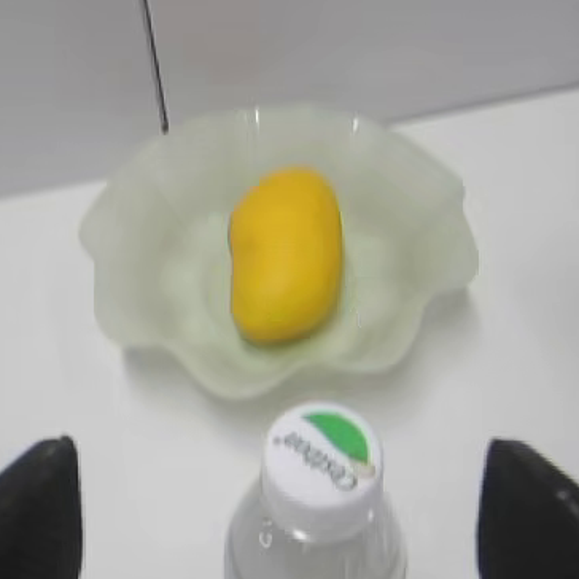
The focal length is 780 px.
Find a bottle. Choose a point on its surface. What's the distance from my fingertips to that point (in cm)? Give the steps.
Where the fingertips would meet: pixel (277, 515), depth ≈ 12.0 cm
Bottle: pixel (315, 570), depth ≈ 21.7 cm
Forward = object depth - fingertip depth = 21.7 - 12.0 = 9.7 cm
Right of the fingertips ≈ 1.3 cm
Down from the fingertips ≈ 4.4 cm
Straight-line distance = √(forward² + right² + down²) = √(9.7² + 1.3² + 4.4²) = 10.7 cm
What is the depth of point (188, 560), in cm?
35.3
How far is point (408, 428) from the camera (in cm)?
39.3
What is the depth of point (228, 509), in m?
0.368
